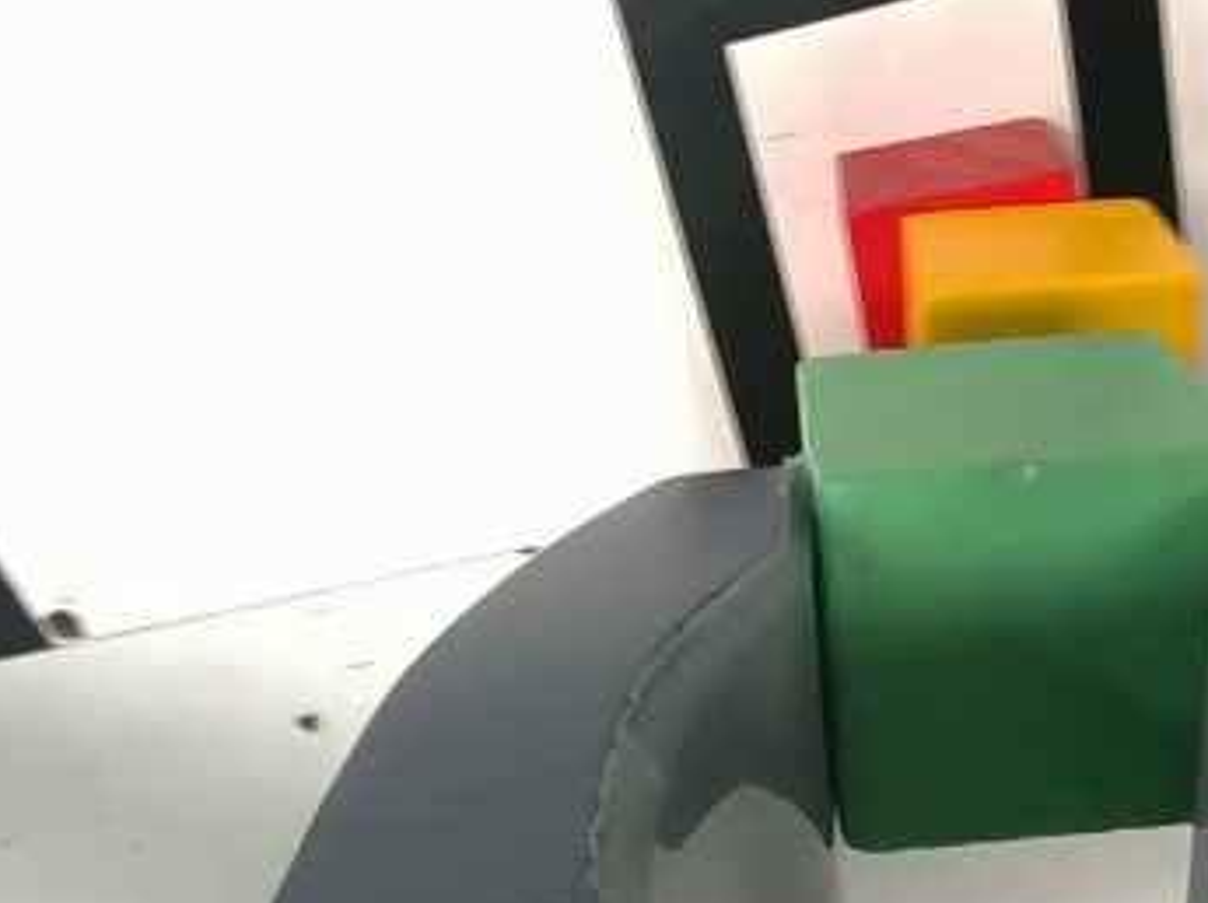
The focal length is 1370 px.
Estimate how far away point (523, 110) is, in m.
0.257
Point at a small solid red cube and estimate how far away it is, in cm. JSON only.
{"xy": [1013, 162], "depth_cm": 23.7}
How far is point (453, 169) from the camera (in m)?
0.263
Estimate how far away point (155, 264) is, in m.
0.271
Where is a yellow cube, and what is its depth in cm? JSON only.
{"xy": [1006, 274], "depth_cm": 19.6}
